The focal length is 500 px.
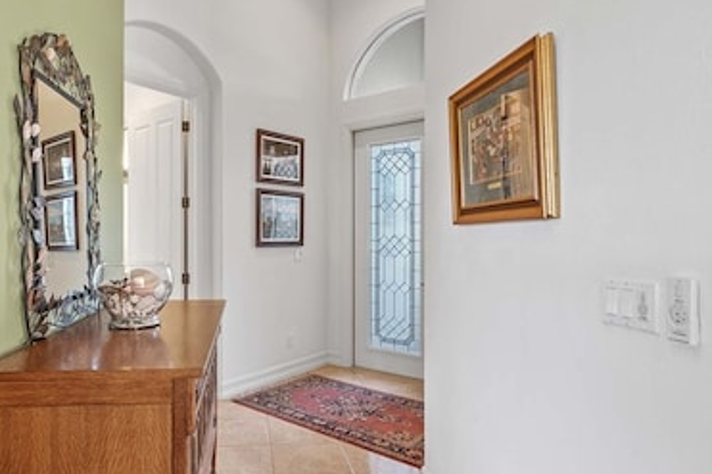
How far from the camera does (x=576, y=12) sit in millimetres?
1358

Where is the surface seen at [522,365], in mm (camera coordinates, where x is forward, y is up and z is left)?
(1577, -388, -479)

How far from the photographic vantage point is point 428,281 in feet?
7.85

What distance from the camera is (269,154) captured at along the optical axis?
12.7 ft

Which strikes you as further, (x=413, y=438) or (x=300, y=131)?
(x=300, y=131)

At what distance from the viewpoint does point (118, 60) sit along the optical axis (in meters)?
2.09

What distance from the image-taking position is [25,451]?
1.04 meters

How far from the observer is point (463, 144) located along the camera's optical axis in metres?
1.93

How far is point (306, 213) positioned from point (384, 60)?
1.46 meters

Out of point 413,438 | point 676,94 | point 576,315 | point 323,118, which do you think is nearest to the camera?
point 676,94

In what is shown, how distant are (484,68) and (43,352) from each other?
1.65 m

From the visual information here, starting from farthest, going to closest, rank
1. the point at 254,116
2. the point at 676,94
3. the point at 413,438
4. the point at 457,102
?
the point at 254,116 → the point at 413,438 → the point at 457,102 → the point at 676,94

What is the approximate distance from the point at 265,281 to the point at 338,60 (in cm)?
206

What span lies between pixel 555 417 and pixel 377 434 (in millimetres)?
1807

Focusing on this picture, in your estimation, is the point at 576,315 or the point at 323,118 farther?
the point at 323,118

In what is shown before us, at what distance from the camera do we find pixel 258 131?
149 inches

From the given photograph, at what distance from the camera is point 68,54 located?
4.97 feet

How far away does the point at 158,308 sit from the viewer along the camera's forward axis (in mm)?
1641

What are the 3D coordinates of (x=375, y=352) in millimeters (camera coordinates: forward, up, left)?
(4410, -1015, -130)

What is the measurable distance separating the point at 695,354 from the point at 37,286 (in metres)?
1.54

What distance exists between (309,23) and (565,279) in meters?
3.62

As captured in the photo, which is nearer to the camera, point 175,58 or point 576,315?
point 576,315

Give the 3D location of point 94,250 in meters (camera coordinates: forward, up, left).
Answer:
(1.81, -0.05, 1.03)
